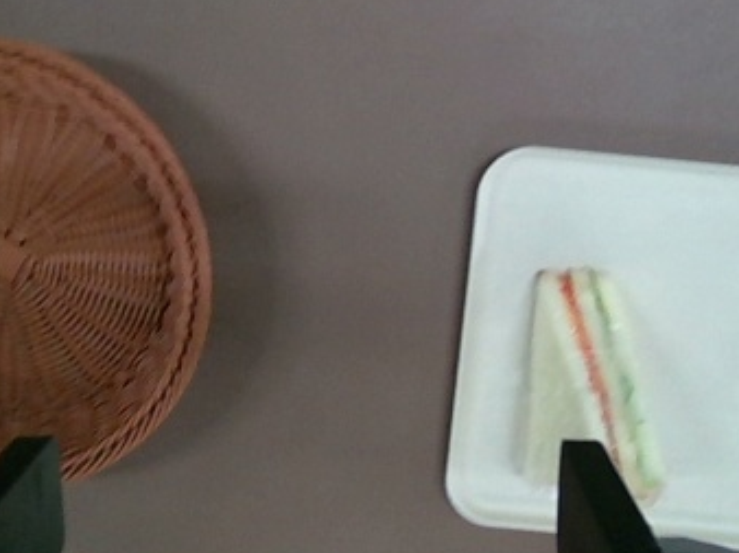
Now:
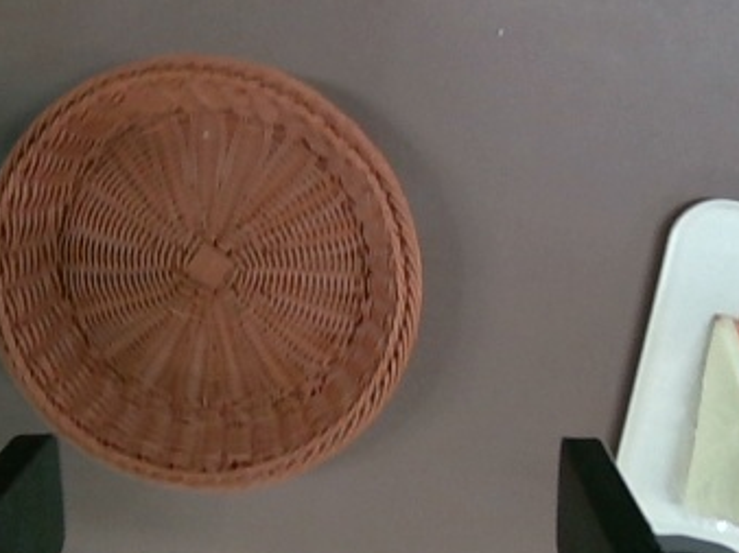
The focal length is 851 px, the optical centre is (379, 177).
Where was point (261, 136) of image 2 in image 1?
[44, 118]
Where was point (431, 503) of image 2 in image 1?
[268, 492]
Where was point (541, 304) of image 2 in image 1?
[356, 273]
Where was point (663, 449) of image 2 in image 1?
[501, 417]
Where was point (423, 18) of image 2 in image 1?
out of view
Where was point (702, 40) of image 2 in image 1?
out of view
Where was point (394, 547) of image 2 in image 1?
[235, 541]
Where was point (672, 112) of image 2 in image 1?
[469, 61]
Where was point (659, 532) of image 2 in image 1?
[507, 504]
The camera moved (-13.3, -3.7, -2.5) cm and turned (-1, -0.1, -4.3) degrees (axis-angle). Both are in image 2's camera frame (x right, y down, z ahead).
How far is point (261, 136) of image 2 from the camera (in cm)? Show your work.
In image 1: (44, 118)
Lens distortion: small
With the camera's turn undone = (44, 118) rotated by (1, 0.1, 4.3) degrees = (51, 78)
Shift in x = 51 - 261 = -210 px
Pixels from centre = 51 - 379 = -328 px
Depth = (focal length · move right - pixels from centre · move ahead) / shift = (851 · (-13.3) - (-328) · (-2.5)) / (-210) = (-11318.3 - 820) / (-210) = -12138.3 / (-210) = 57.8 cm
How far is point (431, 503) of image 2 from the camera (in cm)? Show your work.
In image 1: (268, 492)
Lens distortion: small
With the camera's turn undone = (268, 492) rotated by (1, 0.1, 4.3) degrees = (248, 466)
Shift in x = 248 - 431 = -183 px
Pixels from centre = 248 - 379 = -131 px
Depth = (focal length · move right - pixels from centre · move ahead) / shift = (851 · (-13.3) - (-131) · (-2.5)) / (-183) = (-11318.3 - 327.5) / (-183) = -11645.8 / (-183) = 63.6 cm
